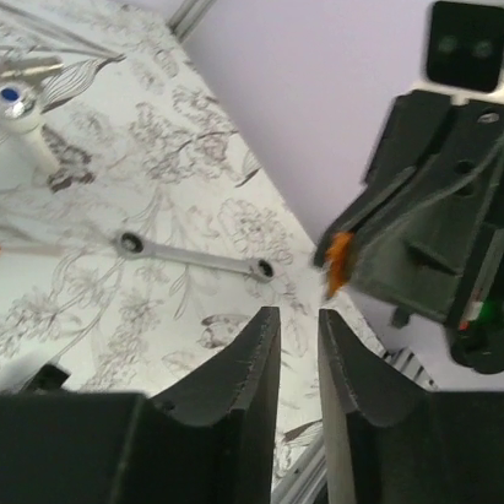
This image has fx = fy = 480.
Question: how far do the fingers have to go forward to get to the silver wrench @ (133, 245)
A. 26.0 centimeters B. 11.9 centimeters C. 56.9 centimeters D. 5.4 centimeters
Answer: A.

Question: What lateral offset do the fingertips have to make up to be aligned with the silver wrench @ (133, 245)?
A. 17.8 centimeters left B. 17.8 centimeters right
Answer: A.

